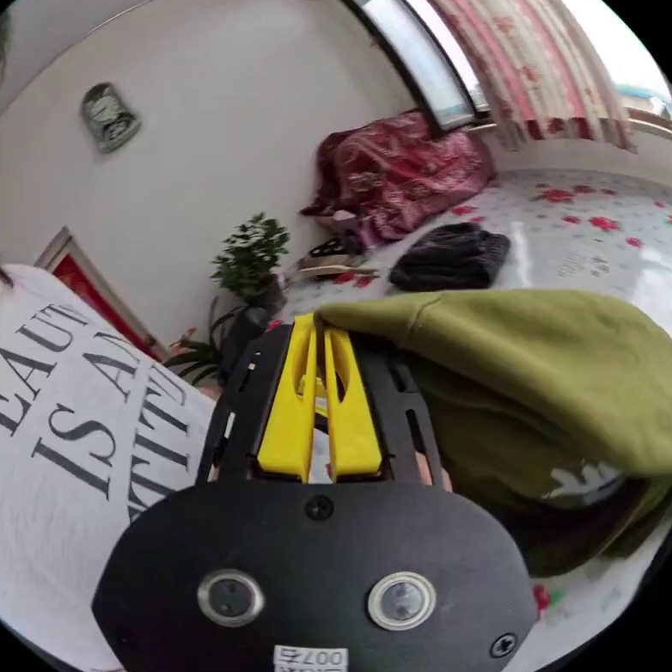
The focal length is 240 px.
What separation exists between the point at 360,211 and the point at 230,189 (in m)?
0.88

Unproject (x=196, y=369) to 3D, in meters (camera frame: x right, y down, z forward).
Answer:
(-1.027, 0.267, 1.586)

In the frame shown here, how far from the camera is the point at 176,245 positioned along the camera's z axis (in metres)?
1.33

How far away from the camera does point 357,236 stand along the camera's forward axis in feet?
4.67

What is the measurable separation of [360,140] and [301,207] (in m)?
0.62

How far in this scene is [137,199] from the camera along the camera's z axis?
1.06 m

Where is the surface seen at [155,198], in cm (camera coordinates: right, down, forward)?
(-116.1, -89.4, 112.5)

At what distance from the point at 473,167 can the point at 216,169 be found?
1794 millimetres

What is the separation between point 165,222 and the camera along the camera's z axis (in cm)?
122.9

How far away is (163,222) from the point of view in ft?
4.01

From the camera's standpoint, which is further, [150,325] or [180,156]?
[150,325]

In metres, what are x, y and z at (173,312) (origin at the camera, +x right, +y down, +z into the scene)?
(-1.208, -0.163, 1.524)

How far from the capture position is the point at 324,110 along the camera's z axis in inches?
49.50

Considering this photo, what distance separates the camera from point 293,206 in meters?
1.53

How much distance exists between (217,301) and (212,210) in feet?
2.14

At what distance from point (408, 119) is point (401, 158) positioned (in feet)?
1.22

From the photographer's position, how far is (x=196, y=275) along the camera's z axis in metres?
1.48

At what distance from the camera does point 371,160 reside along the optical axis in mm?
1220

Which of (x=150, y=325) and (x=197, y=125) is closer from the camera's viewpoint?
(x=197, y=125)

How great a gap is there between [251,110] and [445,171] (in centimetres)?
136.7
